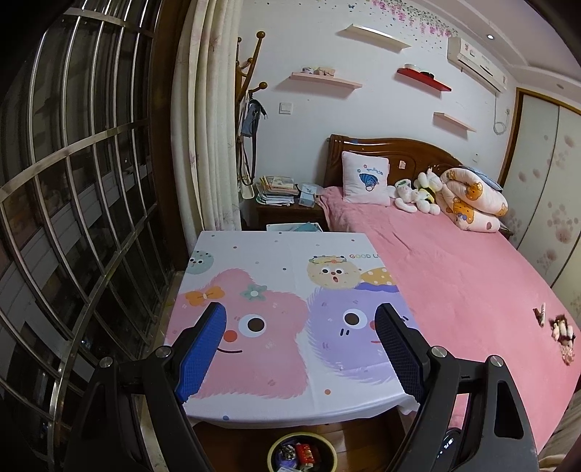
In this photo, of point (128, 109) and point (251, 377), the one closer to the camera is point (251, 377).
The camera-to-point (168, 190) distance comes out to 838 millimetres.
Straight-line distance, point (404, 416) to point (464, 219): 1488 millimetres.
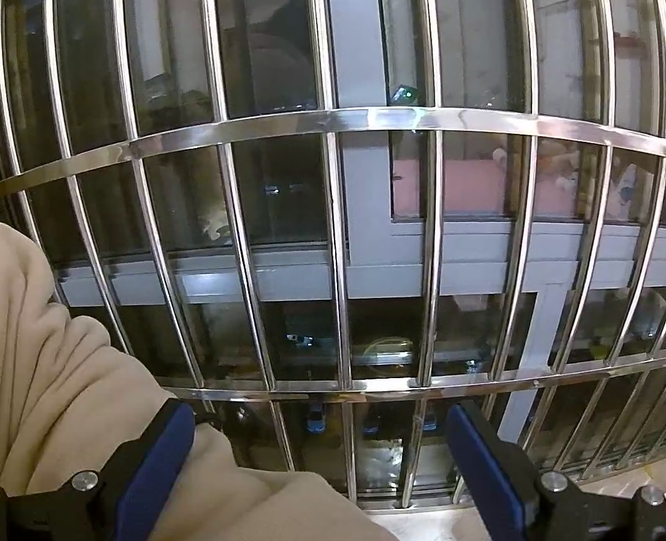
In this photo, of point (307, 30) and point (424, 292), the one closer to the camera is point (307, 30).
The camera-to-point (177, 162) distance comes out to 351 millimetres.
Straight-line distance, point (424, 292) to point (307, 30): 293 millimetres.
